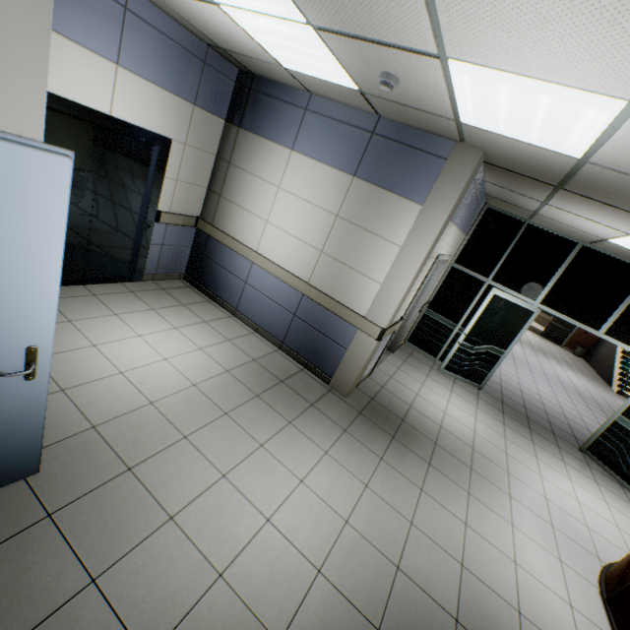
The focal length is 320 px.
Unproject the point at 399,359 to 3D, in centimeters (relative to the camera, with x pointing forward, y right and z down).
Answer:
(629, 168, 89)

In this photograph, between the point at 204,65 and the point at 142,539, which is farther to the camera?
the point at 204,65

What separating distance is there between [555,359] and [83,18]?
16.2 meters

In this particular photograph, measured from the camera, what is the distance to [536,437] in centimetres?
568

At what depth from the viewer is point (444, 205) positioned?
3400mm

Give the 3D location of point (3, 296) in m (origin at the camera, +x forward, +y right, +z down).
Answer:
(1.43, -1.42, -0.08)

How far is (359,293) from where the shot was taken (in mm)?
4043

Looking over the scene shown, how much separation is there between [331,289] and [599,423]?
27.3ft

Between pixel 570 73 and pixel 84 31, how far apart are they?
403 cm

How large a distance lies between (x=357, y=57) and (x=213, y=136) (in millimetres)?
2983

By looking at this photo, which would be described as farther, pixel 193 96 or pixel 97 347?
pixel 193 96

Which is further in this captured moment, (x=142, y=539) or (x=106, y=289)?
(x=106, y=289)

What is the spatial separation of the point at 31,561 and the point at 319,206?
13.2 feet

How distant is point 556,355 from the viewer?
13.7 m

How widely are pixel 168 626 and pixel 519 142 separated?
4.07 metres

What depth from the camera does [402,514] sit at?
3.01 m

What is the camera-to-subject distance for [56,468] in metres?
2.18

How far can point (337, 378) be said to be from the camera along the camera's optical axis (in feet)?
14.3

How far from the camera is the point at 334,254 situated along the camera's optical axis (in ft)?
13.6

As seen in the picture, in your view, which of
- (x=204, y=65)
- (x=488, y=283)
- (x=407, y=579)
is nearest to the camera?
(x=407, y=579)

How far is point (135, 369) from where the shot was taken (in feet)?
10.7

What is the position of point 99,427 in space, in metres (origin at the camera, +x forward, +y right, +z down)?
(2.56, -1.75, 0.92)

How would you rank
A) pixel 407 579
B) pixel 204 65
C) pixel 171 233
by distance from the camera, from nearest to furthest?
pixel 407 579 → pixel 204 65 → pixel 171 233
